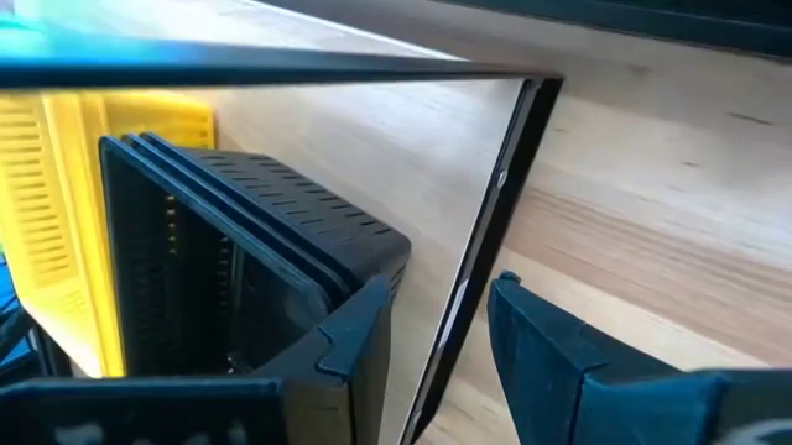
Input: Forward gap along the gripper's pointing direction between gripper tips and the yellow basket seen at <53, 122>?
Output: It's 57 millimetres.
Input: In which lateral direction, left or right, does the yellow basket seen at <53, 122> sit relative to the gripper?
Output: Left.
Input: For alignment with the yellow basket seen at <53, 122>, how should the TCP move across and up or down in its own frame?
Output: It's 142 millimetres left and 39 millimetres up.
